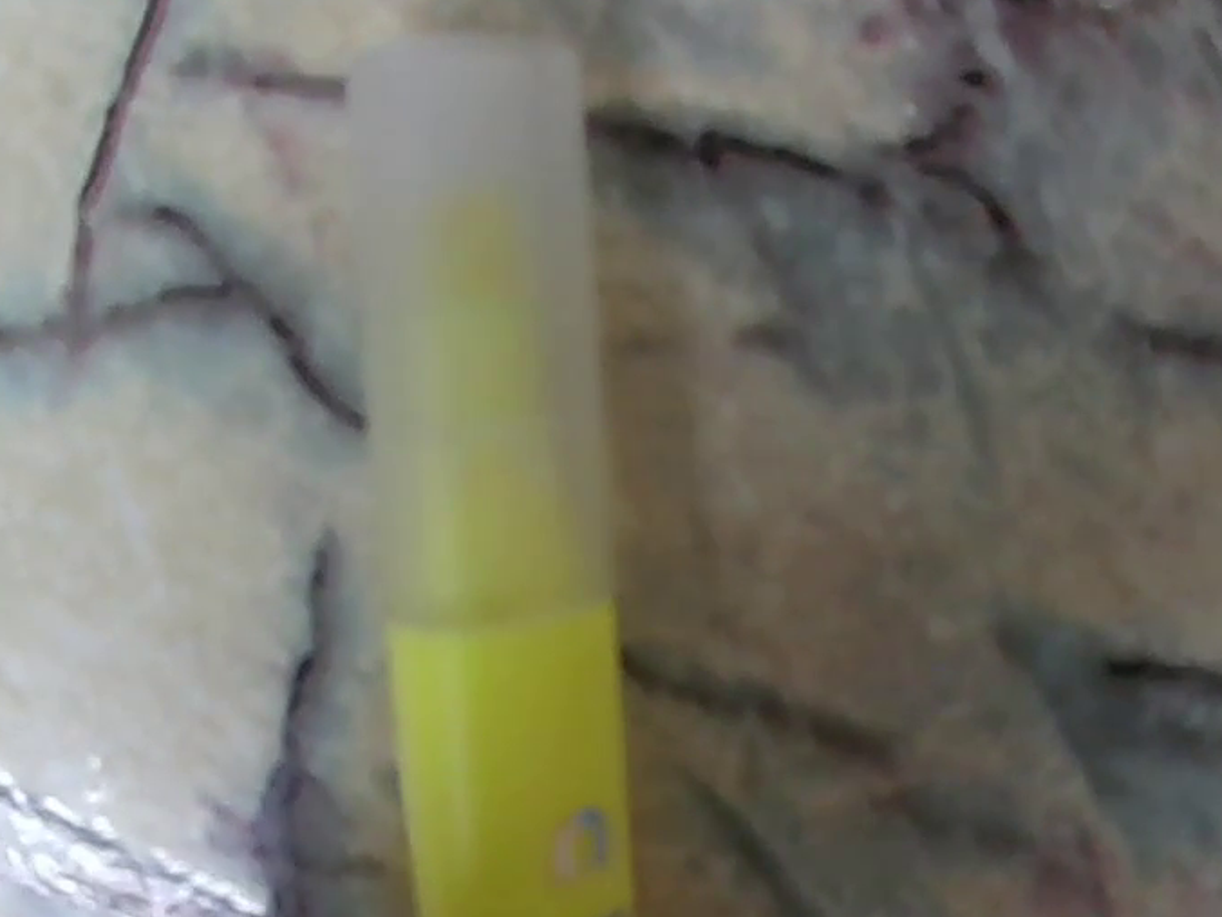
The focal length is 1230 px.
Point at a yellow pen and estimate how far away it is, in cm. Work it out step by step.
Pixel: (470, 134)
Opposite edges: (392, 709), (619, 694)
Span in pixels = √((619 − 392)² + (709 − 694)²) = 227 px
True span ≈ 1.4 cm
Distance = focal length × true span / span in pixels = 1230 × 1.4 / 227 = 7.6 cm
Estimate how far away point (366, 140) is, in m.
0.080
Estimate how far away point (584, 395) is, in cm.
7.7
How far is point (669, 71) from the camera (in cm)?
8.1
